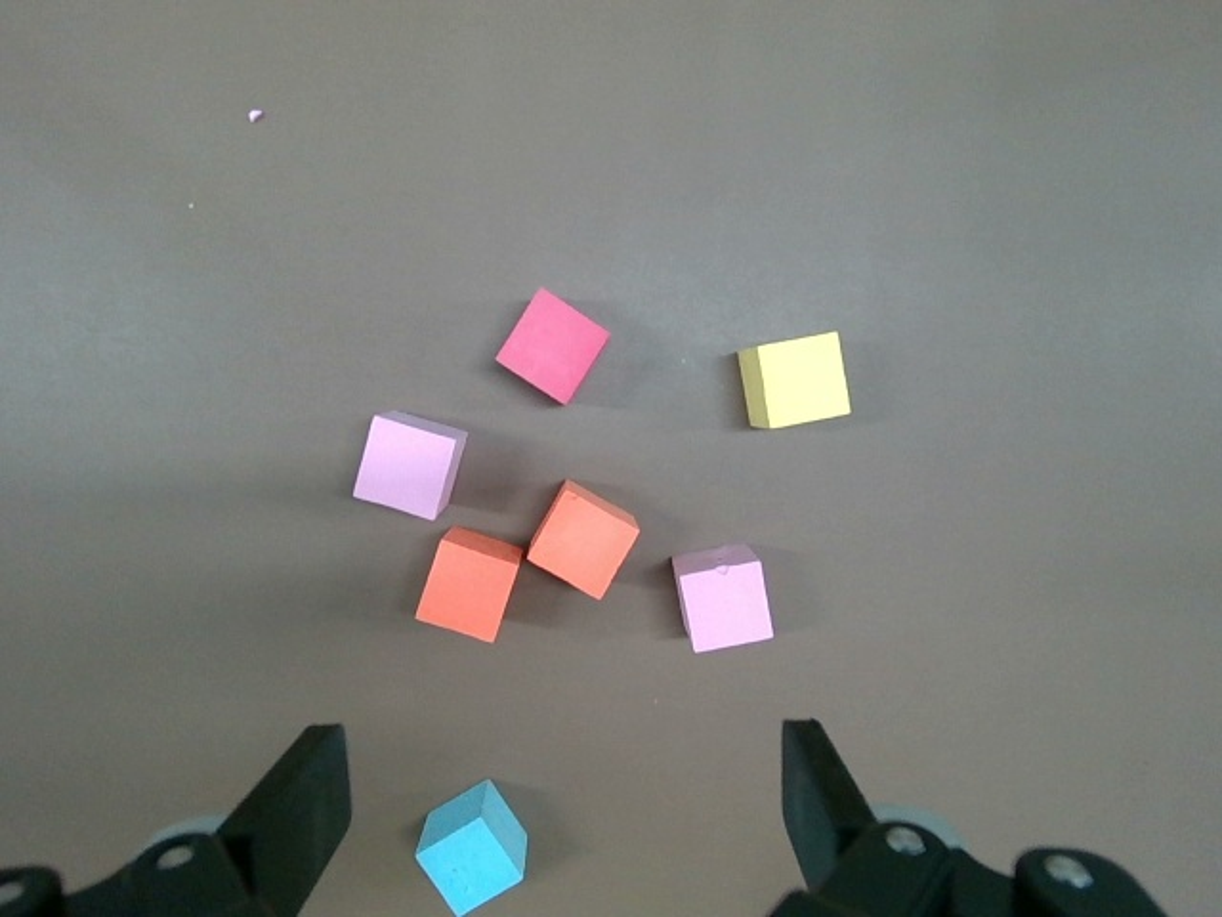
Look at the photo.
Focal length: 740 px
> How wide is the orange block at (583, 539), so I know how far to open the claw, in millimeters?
About 63 millimeters
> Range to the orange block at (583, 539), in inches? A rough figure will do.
About 21 inches
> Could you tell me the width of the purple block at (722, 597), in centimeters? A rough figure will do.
About 6 centimeters
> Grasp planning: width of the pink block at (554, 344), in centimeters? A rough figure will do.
About 6 centimeters
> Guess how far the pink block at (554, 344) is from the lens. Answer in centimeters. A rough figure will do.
About 51 centimeters
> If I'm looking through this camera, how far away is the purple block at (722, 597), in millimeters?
About 537 millimeters
